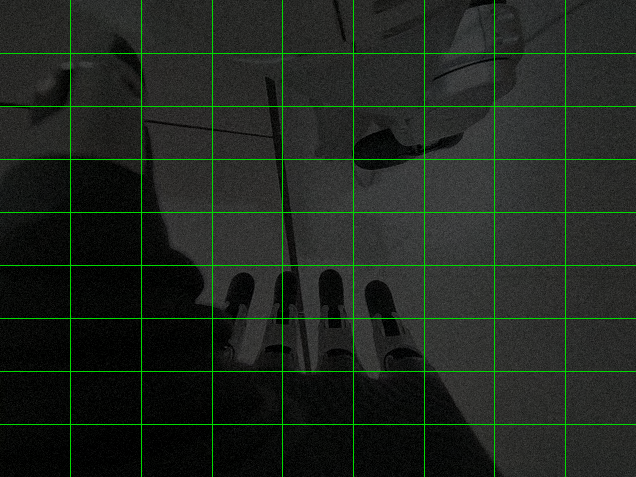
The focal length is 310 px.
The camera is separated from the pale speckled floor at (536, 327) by 602 mm.
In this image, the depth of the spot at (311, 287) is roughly 706 mm.
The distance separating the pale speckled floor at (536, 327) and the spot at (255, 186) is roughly 582 mm.
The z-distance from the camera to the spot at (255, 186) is 493 mm.
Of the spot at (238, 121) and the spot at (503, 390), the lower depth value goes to the spot at (238, 121).
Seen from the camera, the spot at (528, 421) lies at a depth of 648 mm.
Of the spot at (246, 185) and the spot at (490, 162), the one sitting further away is the spot at (490, 162).
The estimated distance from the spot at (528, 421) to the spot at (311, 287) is 501 mm.
